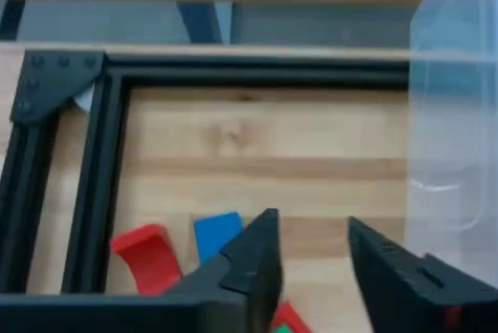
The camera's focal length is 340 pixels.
[request] Going 9.2 inches along the direction the fingers point: short of the blue block at pixel (217, 229) still?
[A] No [B] Yes
[reply] [A] No
[request] Going 2 inches along the direction the fingers point: short of the red block at pixel (143, 246) still?
[A] Yes [B] No
[reply] [A] Yes
[request] left/right distance from the fingertips to the red block at pixel (143, 246)
[A] right by 4.0 inches [B] left by 4.0 inches
[reply] [B] left by 4.0 inches
[request] Left or right: where is the blue block at pixel (217, 229) relative to the jaws?
[A] left [B] right
[reply] [A] left
[request] camera image wise should i go up or down to be aiming at the blue block at pixel (217, 229)
[A] up [B] down
[reply] [B] down
